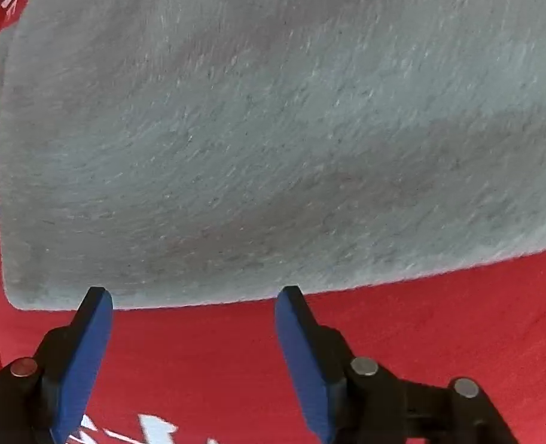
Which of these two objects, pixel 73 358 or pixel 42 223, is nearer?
pixel 73 358

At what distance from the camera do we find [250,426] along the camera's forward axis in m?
0.178

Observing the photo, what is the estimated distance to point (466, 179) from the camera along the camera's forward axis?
128 mm

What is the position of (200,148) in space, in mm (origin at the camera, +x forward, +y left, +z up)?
(158, 31, 32)

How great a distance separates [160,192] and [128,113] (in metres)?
0.041

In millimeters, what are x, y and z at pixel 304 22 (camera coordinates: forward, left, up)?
(136, -16, 79)

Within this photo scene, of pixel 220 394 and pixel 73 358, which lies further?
pixel 220 394

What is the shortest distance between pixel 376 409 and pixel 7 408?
0.247 feet

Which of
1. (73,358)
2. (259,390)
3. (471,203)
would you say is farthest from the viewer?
(259,390)

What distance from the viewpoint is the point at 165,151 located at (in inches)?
6.37

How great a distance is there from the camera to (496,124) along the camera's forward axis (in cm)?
12.1

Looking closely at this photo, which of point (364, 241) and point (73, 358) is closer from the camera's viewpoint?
point (73, 358)

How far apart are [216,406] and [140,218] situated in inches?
4.23

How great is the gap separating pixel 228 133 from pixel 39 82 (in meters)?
0.127

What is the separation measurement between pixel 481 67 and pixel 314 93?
0.070 metres

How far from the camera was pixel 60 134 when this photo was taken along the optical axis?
17.2 centimetres

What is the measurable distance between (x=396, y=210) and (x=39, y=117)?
191 mm

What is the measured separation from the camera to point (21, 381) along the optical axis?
0.208 feet

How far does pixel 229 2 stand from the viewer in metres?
0.146

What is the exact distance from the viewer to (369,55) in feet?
0.426

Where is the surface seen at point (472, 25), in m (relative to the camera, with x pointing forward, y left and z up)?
(0.118, -0.083, 0.073)

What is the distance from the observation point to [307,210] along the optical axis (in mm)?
146

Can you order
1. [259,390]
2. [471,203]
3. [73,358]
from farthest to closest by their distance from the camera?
[259,390] → [471,203] → [73,358]
